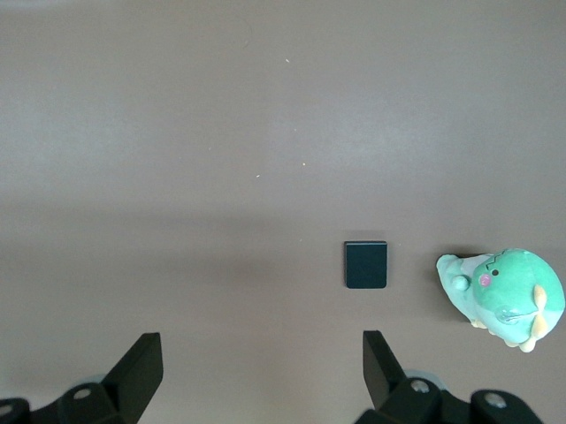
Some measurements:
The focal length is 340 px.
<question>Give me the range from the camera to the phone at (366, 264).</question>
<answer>approximately 60.0cm</answer>
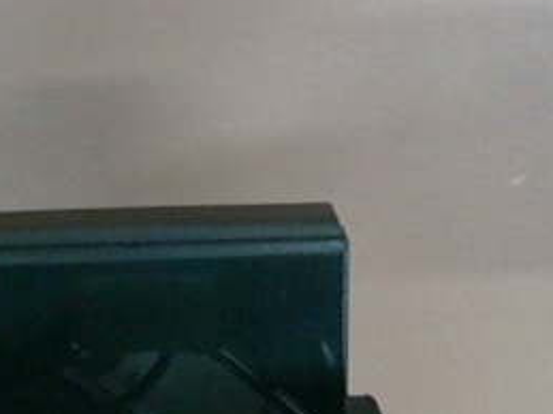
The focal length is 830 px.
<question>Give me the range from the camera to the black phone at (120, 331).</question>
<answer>approximately 12.5cm</answer>
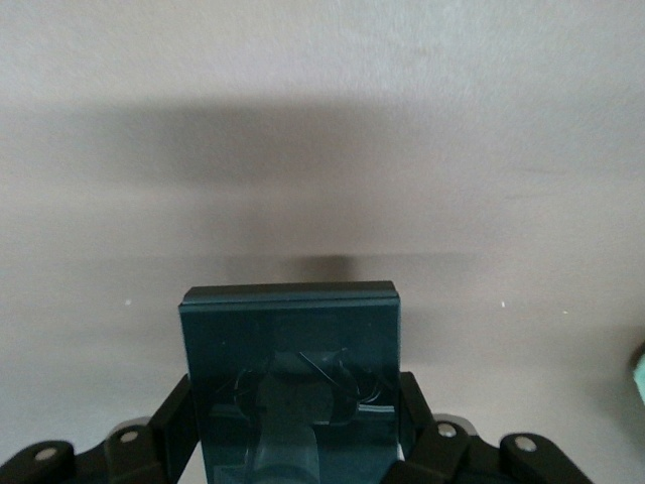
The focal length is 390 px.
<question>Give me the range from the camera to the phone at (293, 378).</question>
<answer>approximately 12.5cm</answer>
